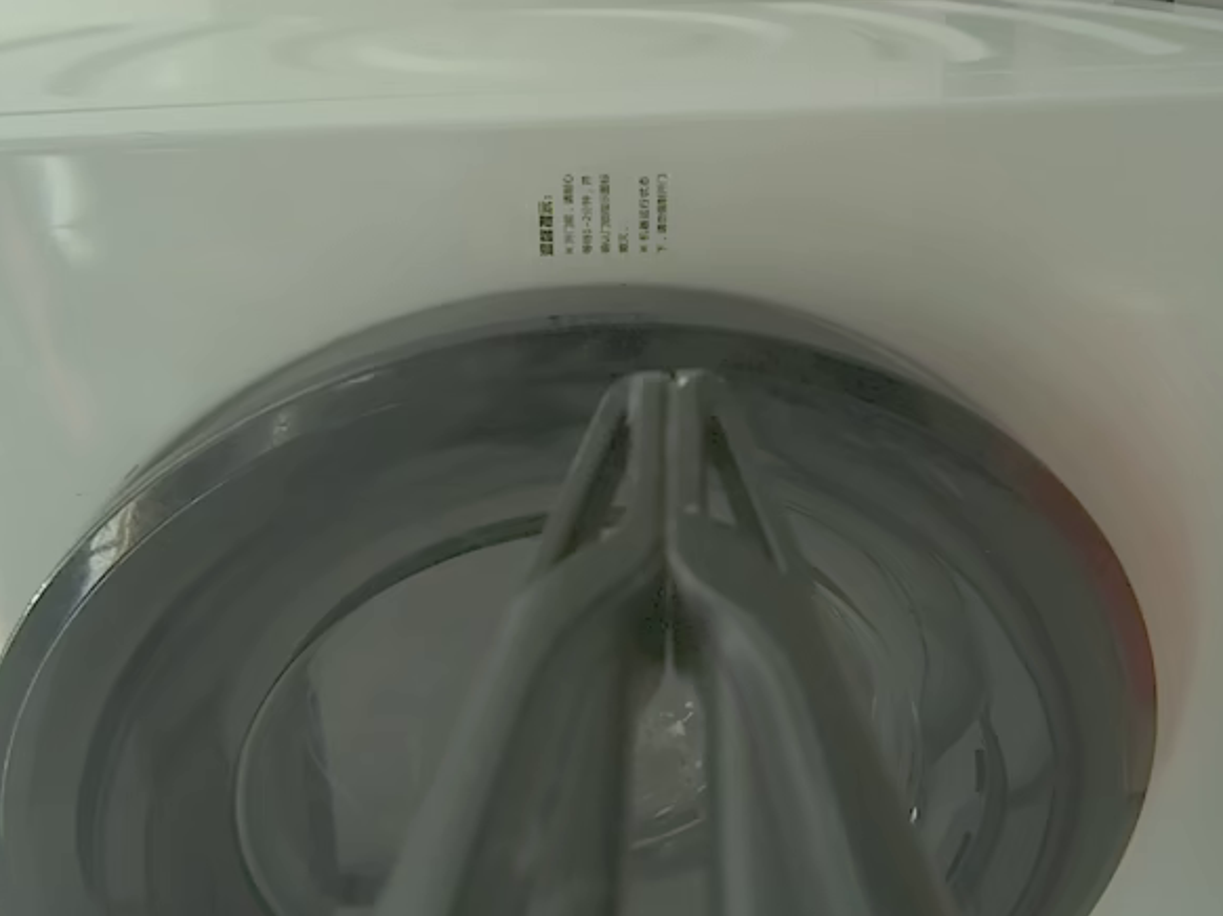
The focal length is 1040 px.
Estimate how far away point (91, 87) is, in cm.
42.8
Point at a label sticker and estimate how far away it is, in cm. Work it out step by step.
Pixel: (602, 217)
Opposite edges: (534, 214), (671, 214)
Apparent size = 671 − 534 = 137 px
True size ≈ 4.9 cm
Depth = focal length × true size ÷ apparent size = 1040 × 4.9 ÷ 137 = 37.2 cm
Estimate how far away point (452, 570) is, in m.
0.427
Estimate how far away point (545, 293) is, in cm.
37.7
